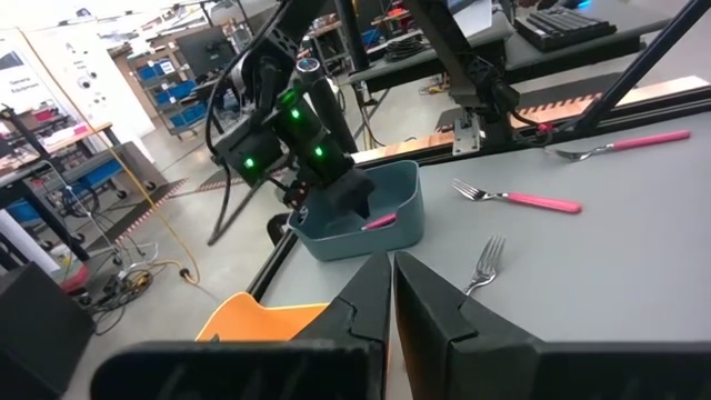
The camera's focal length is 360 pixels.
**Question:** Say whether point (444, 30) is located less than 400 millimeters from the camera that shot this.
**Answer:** Nope.

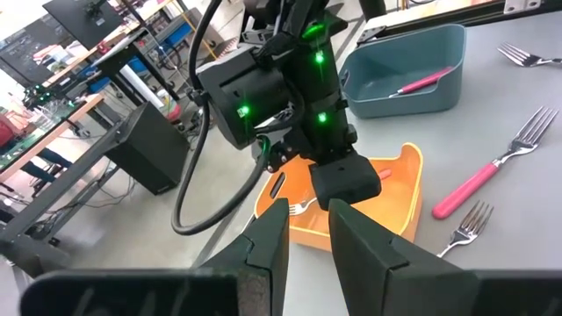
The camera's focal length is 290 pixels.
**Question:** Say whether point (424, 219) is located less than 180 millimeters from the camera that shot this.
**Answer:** Nope.

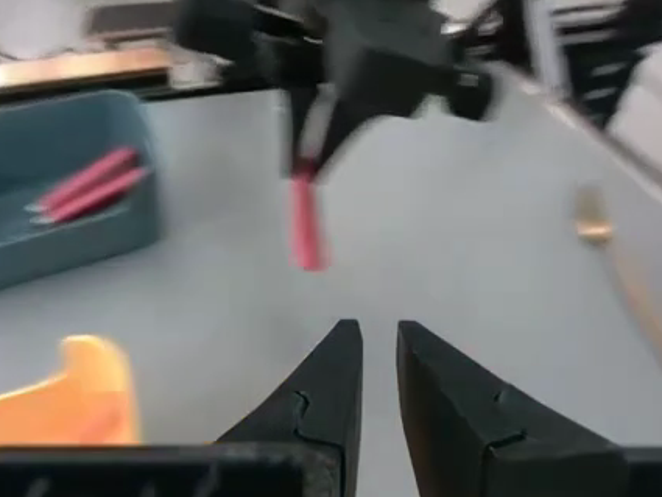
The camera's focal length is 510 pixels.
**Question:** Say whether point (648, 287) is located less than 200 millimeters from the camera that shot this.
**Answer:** Nope.

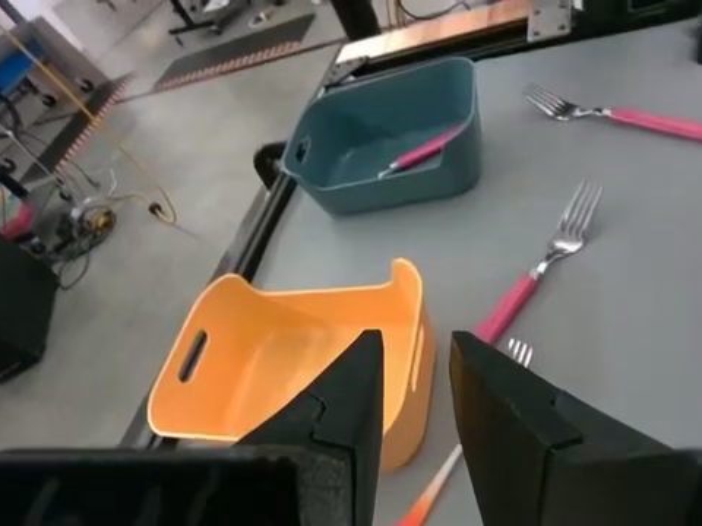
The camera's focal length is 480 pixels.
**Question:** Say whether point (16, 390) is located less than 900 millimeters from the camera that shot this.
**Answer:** Nope.

